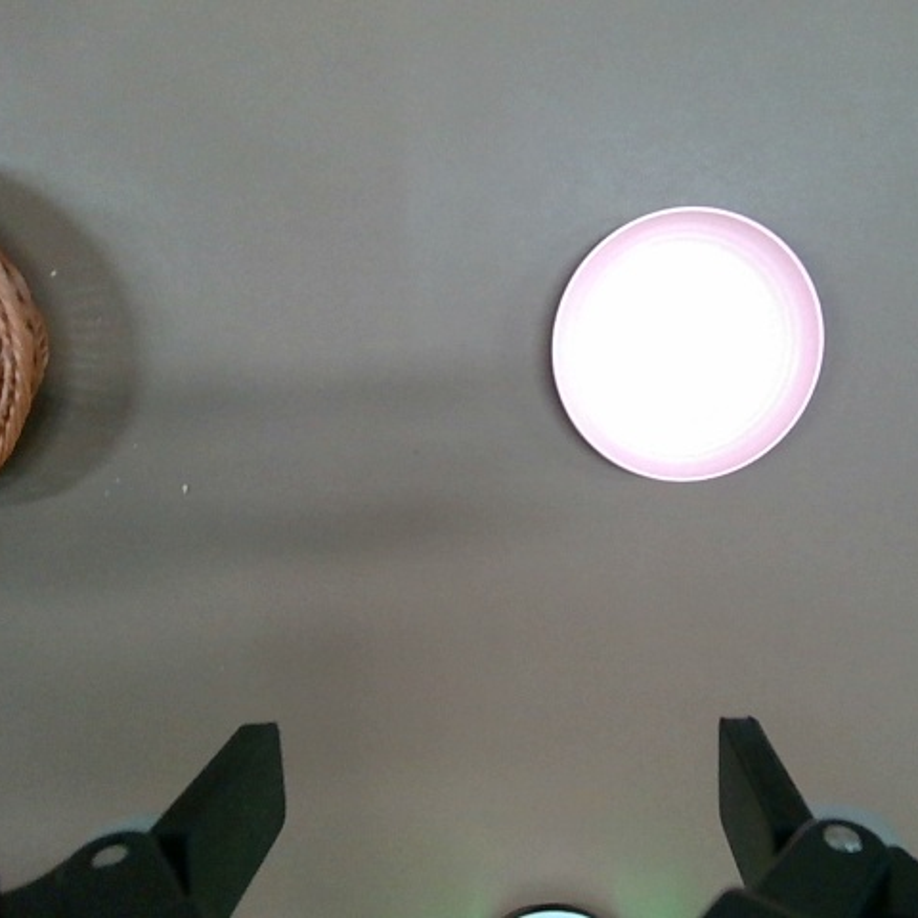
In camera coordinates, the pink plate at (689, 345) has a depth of 552 mm.
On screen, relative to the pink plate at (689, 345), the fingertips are lower.
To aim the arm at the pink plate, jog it 119 mm to the right and 101 mm up.
